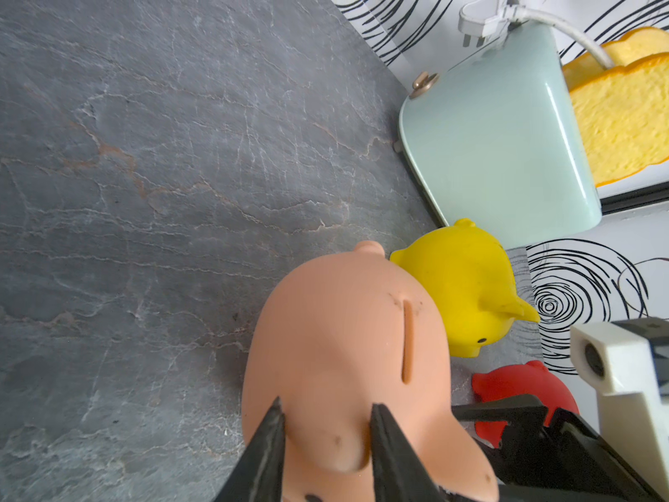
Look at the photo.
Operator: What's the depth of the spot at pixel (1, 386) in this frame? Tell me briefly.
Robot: Looks like 106 mm.
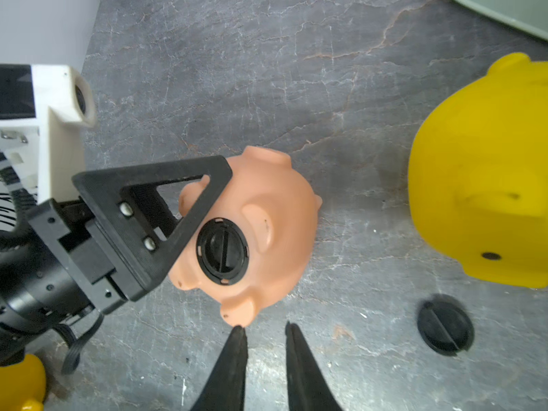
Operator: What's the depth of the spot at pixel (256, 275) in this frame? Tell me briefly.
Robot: Looks like 148 mm.
